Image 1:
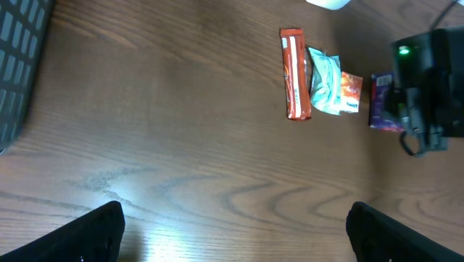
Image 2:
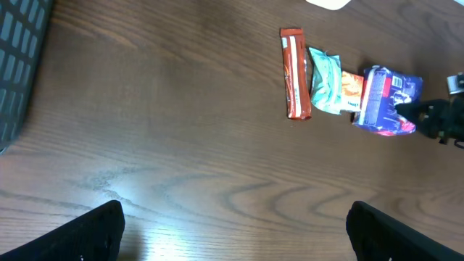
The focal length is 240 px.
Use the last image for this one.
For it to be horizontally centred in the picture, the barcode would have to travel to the left.
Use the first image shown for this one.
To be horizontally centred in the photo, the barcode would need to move left.
